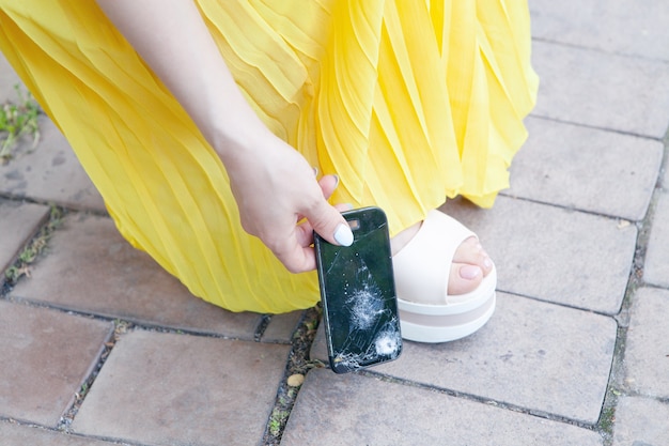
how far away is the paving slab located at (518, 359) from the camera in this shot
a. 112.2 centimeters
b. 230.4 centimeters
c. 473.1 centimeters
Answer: a.
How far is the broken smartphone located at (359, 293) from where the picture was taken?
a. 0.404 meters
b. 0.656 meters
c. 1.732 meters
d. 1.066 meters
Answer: d.
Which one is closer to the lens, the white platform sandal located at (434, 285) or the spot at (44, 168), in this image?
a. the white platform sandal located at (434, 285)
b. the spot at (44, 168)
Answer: a.
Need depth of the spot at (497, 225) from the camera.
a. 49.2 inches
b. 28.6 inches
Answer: a.
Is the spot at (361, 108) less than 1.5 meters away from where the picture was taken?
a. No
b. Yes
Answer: b.
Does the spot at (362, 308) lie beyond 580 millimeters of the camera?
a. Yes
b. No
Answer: a.
